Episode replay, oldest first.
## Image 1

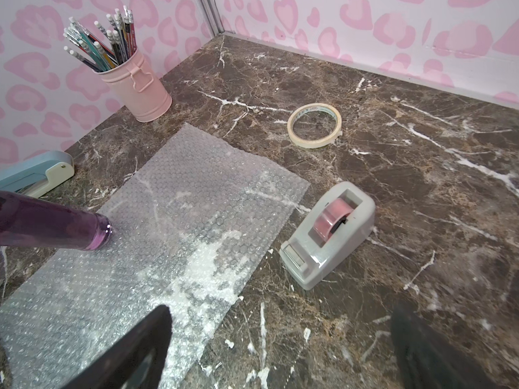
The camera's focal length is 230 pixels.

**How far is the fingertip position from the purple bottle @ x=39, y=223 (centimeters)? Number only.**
32.7

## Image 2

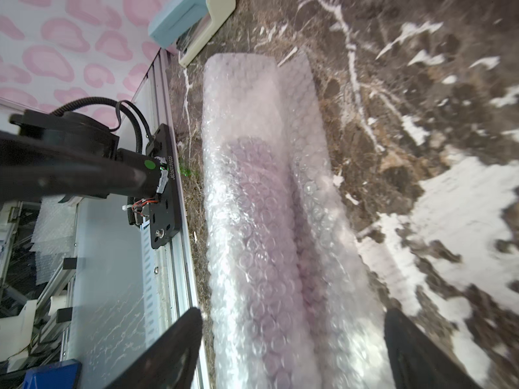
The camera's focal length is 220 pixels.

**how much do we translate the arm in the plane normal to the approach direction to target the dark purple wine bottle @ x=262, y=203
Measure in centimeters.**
2.2 left, 1.3 up

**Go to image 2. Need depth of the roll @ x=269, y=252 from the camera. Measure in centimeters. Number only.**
14.7

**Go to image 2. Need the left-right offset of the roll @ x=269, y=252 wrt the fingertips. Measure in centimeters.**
1.6 left

